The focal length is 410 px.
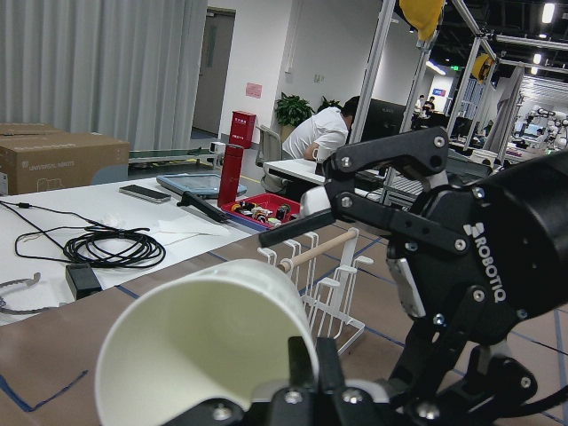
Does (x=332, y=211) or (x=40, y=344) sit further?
(x=40, y=344)

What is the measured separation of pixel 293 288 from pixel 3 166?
297.8 cm

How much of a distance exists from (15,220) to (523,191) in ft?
3.893

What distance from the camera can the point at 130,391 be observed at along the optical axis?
16.3cm

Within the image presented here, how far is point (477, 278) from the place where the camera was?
201mm

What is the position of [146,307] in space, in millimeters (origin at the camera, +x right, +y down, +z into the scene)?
(-58, 38, 170)

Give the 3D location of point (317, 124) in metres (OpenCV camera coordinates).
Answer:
(0.209, -0.605, 2.762)

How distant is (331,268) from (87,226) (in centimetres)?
66.1

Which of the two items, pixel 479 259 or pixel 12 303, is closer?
pixel 479 259

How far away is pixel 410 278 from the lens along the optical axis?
199mm

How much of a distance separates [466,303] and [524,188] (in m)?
0.061

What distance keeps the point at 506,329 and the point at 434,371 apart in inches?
1.70

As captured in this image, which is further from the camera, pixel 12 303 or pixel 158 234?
pixel 158 234

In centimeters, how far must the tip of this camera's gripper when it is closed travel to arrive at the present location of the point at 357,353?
56.2

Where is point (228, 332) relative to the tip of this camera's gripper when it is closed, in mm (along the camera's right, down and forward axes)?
(-42, 3, 51)

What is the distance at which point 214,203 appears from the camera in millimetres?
1437

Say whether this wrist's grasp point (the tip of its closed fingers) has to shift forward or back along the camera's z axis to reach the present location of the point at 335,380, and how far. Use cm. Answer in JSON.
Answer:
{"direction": "back", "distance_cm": 3.5}

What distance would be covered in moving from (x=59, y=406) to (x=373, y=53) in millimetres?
1276

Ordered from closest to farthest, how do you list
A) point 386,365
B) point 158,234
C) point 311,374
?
1. point 311,374
2. point 386,365
3. point 158,234

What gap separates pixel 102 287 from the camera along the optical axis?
853 millimetres

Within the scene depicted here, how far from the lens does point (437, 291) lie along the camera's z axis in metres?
0.199

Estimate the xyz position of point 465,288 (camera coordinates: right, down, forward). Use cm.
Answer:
(8.4, 3.5, 19.4)

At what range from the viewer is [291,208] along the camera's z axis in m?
1.526

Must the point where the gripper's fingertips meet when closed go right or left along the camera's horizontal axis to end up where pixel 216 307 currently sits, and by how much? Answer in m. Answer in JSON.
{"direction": "left", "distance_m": 0.048}

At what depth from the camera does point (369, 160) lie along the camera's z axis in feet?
0.656

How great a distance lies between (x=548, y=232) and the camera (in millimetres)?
181

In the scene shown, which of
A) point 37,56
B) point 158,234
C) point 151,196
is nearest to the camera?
point 158,234
